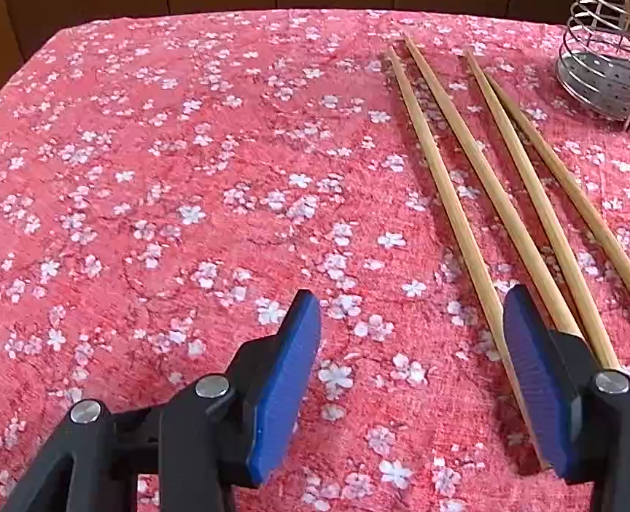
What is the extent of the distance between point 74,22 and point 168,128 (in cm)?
155.6

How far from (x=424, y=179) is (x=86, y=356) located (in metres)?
0.169

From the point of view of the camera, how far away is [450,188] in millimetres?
194

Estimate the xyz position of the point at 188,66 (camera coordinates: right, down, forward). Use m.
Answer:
(-0.093, -0.126, 0.285)

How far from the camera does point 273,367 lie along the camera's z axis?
9.2cm

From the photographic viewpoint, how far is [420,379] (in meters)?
0.148

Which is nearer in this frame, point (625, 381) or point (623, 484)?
point (623, 484)

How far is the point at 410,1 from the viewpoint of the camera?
3.946 feet

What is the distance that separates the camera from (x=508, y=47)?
0.283 m

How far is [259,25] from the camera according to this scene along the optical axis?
1.041 feet

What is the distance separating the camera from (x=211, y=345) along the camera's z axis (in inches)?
6.40

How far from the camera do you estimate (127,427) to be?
8.2cm

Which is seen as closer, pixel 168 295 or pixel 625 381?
pixel 625 381

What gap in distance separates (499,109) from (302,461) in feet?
0.671

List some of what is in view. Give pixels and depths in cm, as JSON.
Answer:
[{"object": "red flowered tablecloth", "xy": [138, 178], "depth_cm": 21.9}]

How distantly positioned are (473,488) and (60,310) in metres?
0.172

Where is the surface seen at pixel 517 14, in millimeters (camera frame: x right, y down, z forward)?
(629, -770, 1185)

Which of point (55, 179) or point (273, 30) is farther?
point (273, 30)
